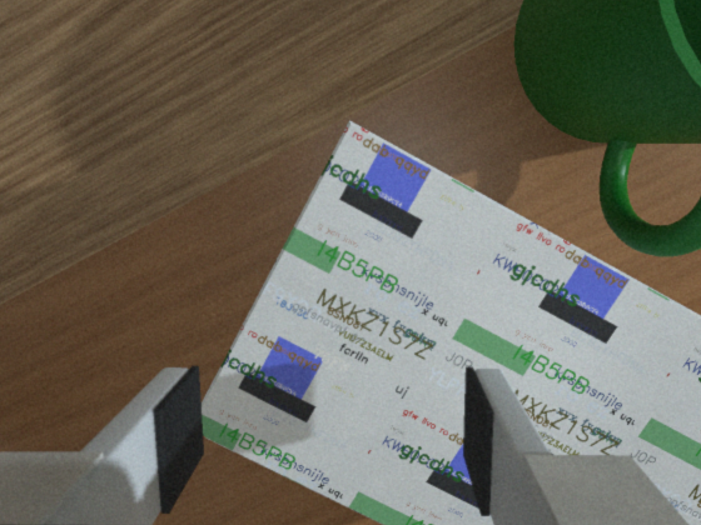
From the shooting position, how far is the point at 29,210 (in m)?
0.235

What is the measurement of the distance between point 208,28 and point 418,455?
0.186m

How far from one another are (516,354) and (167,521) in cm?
21.8

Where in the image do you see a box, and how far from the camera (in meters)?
(515, 301), 0.136 meters

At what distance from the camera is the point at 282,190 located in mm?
226

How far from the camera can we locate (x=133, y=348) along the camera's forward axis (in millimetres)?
247

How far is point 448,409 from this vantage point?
14.4 cm

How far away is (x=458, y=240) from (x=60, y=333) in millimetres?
205

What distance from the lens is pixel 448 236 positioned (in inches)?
5.21

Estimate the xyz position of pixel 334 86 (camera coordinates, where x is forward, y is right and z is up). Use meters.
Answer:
(0.215, -0.007, 0.076)

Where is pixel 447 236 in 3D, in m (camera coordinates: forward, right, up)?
(0.132, 0.026, 0.007)

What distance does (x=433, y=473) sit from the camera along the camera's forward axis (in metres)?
0.149

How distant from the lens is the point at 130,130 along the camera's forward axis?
224mm

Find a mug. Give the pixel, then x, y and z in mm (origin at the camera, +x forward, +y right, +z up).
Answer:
(642,64), at (120, 72, 49)

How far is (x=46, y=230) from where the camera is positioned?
0.236 metres

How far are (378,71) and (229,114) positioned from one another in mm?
67
